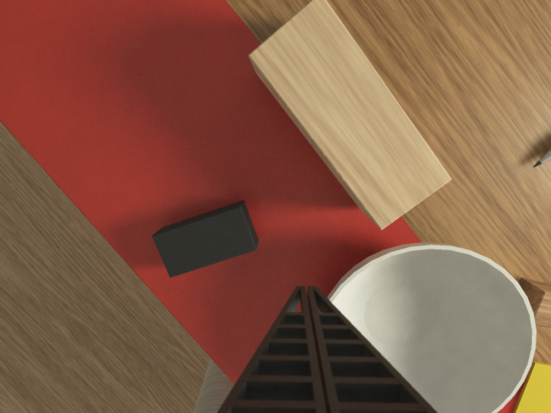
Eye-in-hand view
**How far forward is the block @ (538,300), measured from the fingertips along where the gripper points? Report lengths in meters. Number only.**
0.132

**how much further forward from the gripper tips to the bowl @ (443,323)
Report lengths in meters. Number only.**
0.154

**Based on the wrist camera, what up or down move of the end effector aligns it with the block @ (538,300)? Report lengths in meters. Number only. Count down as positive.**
0.069

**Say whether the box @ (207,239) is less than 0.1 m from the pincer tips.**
no

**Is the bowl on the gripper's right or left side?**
right

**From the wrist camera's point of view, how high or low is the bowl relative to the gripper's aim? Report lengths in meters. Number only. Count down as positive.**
0.103

